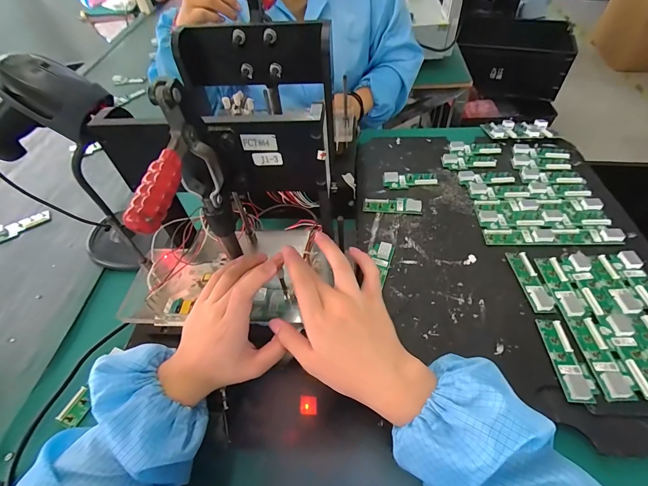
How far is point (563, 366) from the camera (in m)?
0.387
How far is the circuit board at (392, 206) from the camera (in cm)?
58.2
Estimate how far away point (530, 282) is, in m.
0.465
